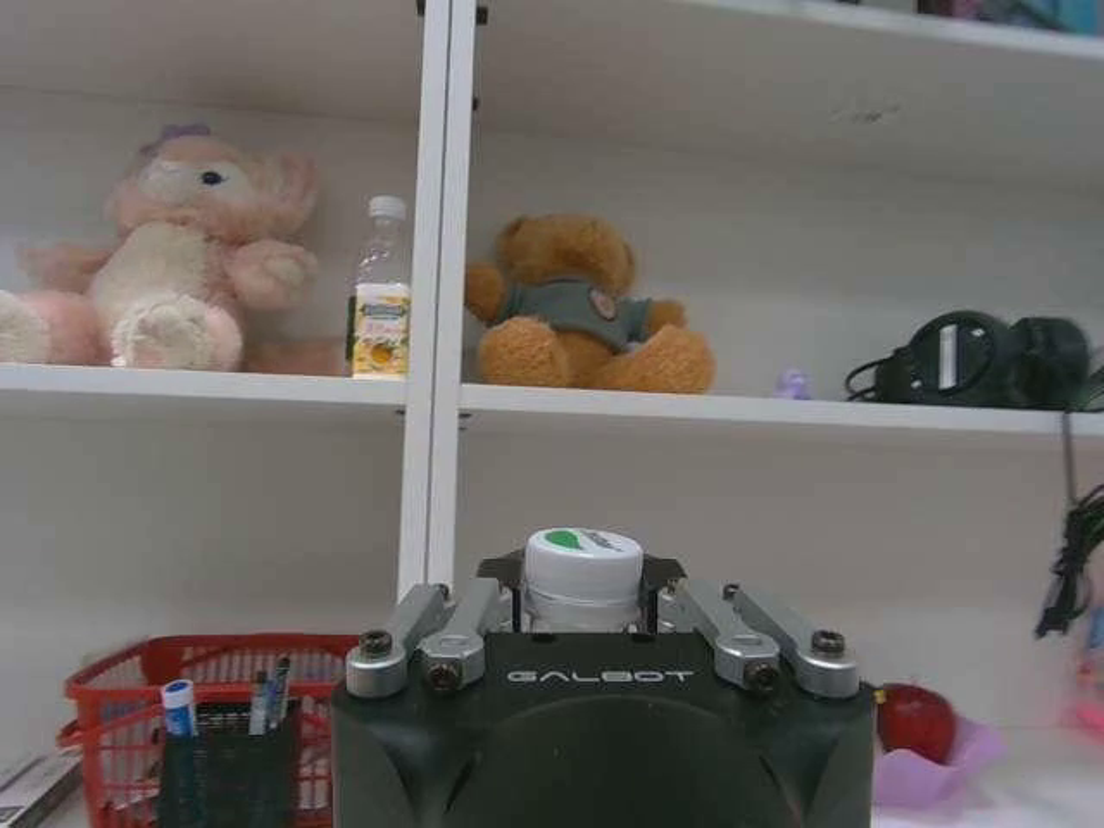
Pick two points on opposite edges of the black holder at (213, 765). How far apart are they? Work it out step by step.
Actual size ≈ 8.0 cm
Opposite edges: (163, 765), (295, 765)
Size in pixels = 295 - 163 = 132 px
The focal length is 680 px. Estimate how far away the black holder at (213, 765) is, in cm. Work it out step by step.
Depth = focal length · actual size / size in pixels = 680 · 8.0 / 132 = 41.2 cm
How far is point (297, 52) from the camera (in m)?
0.63
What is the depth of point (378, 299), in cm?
52.3
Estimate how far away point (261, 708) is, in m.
0.43
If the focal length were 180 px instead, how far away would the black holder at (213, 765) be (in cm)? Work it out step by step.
Depth = focal length · actual size / size in pixels = 180 · 8.0 / 132 = 10.9 cm
